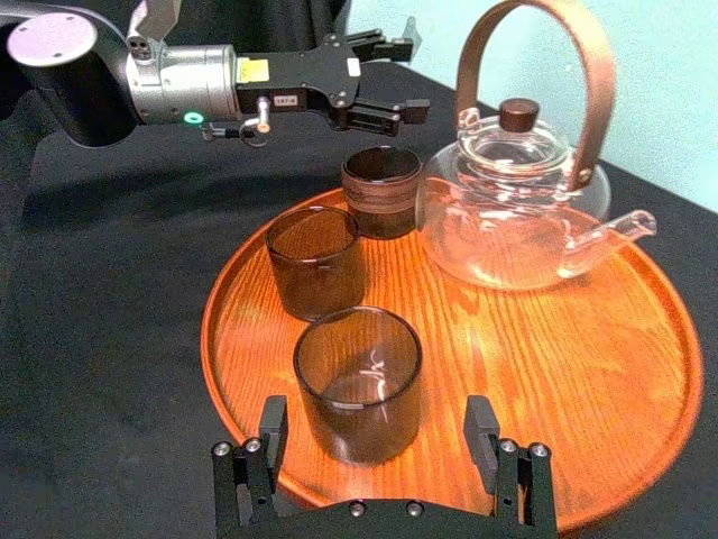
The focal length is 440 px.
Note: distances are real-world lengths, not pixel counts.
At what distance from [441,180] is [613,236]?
0.398ft

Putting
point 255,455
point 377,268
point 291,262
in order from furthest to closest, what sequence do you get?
point 377,268 > point 291,262 > point 255,455

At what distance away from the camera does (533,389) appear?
265 millimetres

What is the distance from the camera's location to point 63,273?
15.66 inches

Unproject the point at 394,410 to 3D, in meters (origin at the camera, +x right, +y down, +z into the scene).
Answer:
(0.015, 0.062, 0.205)

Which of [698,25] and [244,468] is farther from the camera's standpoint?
[698,25]

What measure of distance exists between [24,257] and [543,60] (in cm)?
60.1

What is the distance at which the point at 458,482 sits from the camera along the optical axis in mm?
226

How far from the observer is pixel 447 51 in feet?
2.242

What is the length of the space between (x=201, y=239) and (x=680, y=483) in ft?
1.310

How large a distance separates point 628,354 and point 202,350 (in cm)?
27.3

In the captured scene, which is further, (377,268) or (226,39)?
(226,39)

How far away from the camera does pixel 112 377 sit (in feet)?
0.991

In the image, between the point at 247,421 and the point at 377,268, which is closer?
the point at 247,421

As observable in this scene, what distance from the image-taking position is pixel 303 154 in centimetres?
55.0

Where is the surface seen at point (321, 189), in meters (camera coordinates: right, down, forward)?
(-0.044, -0.094, 0.479)

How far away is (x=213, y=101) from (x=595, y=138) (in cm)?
26.6

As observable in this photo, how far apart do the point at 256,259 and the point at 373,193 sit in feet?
0.378

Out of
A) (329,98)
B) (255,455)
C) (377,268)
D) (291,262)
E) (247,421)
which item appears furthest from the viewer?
(377,268)

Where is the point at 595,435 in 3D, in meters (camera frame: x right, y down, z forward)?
(0.128, 0.087, 0.240)

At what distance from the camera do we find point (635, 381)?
0.864ft

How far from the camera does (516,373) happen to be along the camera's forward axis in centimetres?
27.5

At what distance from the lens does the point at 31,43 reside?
0.298m
